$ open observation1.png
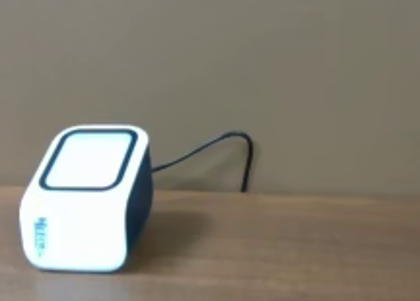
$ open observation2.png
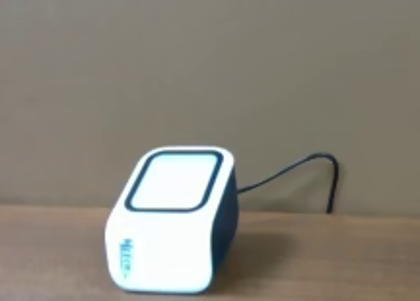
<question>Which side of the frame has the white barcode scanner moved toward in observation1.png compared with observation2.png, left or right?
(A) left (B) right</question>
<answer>(A)</answer>
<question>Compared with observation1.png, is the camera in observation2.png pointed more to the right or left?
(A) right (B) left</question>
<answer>(B)</answer>
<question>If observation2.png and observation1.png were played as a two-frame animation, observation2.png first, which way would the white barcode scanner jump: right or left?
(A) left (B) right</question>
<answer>(A)</answer>
